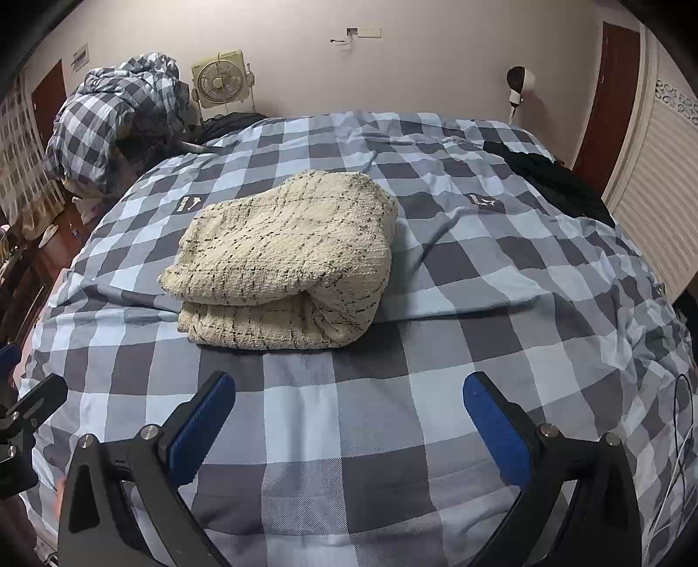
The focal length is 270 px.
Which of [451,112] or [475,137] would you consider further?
[451,112]

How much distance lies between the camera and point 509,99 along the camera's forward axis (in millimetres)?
1459

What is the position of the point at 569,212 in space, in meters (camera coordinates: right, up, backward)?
(0.521, 0.200, -0.448)

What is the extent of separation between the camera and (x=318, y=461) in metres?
0.199

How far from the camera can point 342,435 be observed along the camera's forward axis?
213mm

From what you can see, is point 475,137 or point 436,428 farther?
point 475,137

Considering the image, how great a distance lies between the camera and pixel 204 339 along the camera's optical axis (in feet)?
0.866

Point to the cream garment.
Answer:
(283, 257)

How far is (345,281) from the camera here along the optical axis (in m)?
0.259

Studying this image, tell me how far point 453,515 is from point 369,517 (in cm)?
7.3

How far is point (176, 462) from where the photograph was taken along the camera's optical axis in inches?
2.15

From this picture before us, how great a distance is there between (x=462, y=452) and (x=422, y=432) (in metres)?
0.043

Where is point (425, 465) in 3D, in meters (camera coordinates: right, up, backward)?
(0.068, -0.147, -0.195)

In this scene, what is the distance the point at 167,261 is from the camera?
359mm

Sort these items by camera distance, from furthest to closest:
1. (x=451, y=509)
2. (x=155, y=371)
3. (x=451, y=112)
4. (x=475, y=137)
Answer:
(x=451, y=112) → (x=475, y=137) → (x=155, y=371) → (x=451, y=509)

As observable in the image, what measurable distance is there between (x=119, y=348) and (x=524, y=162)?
3.249 feet

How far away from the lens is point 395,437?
21.2cm

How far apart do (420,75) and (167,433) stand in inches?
87.61
